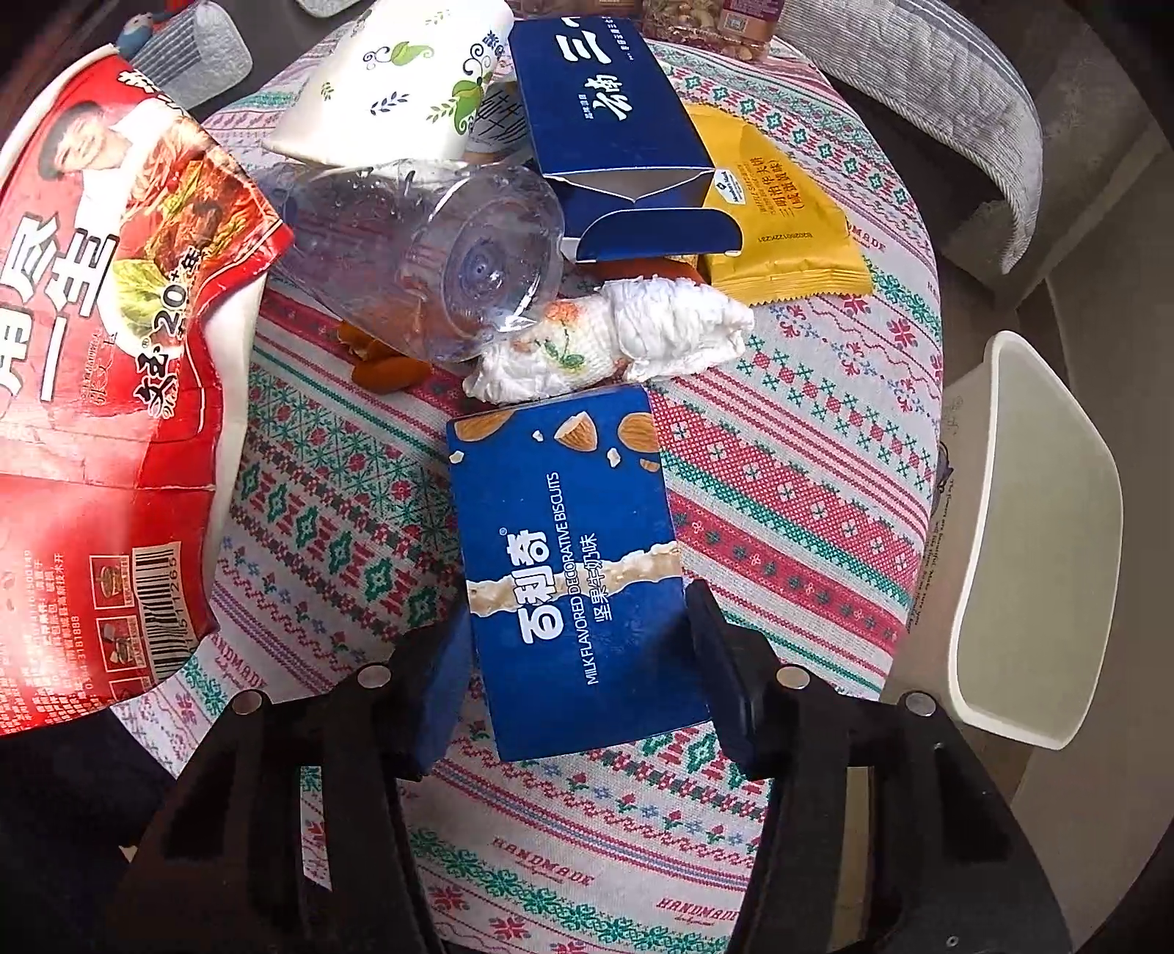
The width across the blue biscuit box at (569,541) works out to 0.054 meters.
